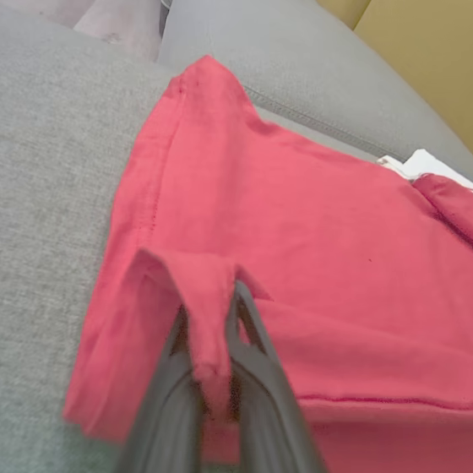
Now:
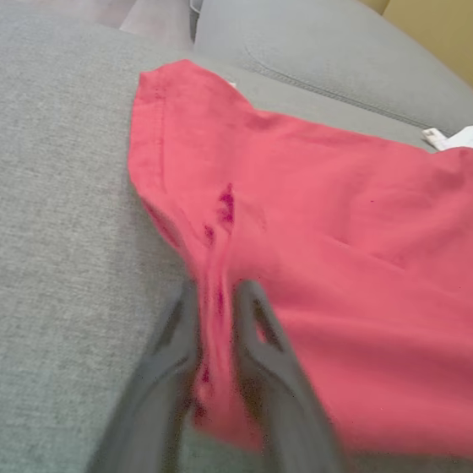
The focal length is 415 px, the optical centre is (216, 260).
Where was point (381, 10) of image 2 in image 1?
[353, 27]
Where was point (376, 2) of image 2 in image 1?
[348, 18]
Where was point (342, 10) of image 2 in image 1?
[315, 23]
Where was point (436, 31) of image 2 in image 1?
[406, 53]
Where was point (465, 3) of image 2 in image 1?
[436, 28]
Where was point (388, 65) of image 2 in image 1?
[359, 87]
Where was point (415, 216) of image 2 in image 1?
[393, 296]
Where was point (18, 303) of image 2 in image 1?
out of view
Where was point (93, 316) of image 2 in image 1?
out of view
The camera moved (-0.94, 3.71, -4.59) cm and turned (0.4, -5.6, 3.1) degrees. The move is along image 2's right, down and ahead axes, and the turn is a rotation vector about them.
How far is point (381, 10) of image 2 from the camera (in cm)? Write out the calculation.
Match in image 1: (353, 27)
Lens distortion: too large to triangulate
Depth: about 148.9 cm
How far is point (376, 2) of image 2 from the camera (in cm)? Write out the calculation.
Match in image 1: (348, 18)
Lens distortion: too large to triangulate
Depth: about 149.4 cm
